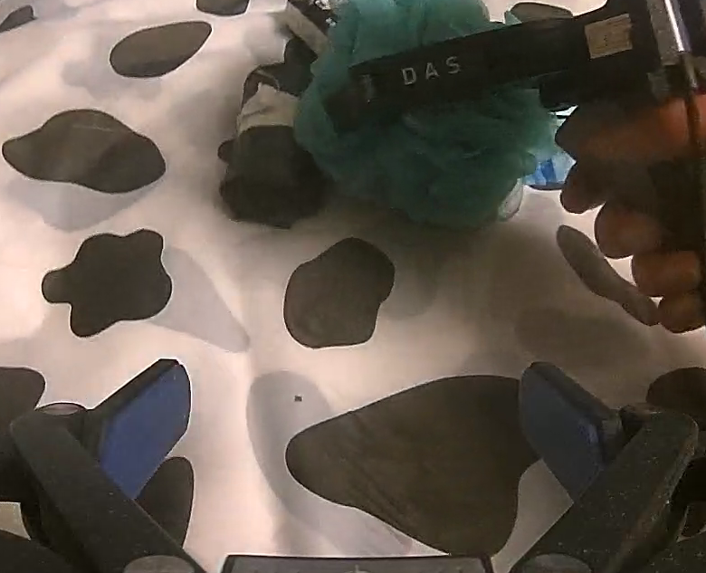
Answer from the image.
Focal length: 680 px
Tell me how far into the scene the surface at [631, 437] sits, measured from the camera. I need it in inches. The surface at [631, 437] appears at a camera distance of 3.9in.
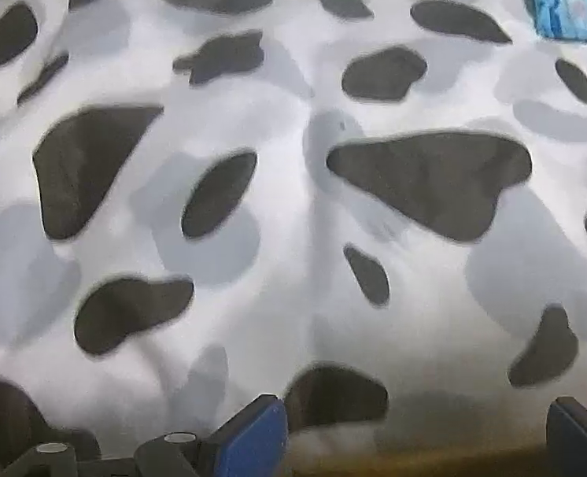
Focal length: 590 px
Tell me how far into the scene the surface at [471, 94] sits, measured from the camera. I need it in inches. The surface at [471, 94] appears at a camera distance of 13.3in.
